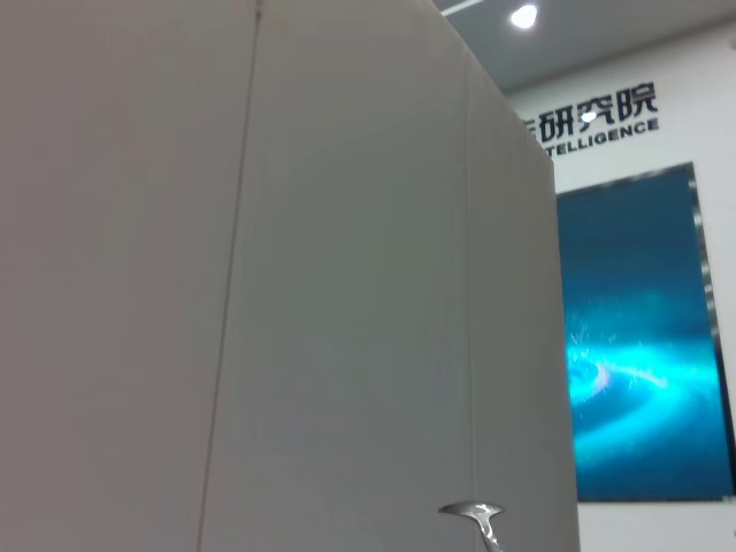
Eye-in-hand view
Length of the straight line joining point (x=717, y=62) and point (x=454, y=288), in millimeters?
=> 3970 millimeters
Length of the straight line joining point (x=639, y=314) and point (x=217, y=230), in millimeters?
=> 4021 millimeters
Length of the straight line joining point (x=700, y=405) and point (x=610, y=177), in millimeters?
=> 1425 millimeters
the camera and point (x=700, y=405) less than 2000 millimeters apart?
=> No
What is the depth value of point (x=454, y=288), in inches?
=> 31.9 inches
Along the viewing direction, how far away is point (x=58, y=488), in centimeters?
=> 38.2 centimeters
